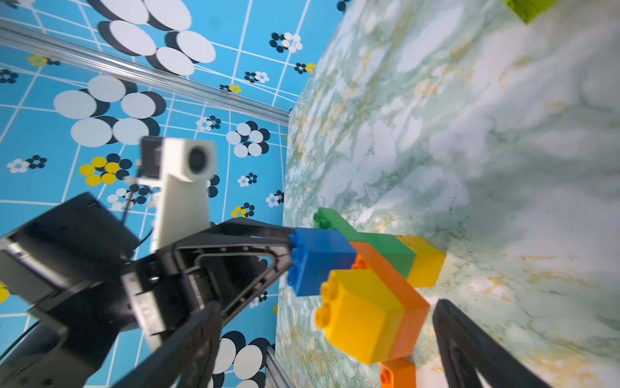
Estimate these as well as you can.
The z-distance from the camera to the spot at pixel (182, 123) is 27.5 inches.
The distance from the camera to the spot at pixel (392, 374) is 7.6 inches.
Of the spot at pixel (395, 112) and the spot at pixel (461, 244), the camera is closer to the spot at pixel (461, 244).
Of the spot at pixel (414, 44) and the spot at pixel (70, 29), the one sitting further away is the spot at pixel (70, 29).
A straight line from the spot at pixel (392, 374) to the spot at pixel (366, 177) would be 8.2 inches long.
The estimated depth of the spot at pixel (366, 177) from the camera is 12.3 inches.
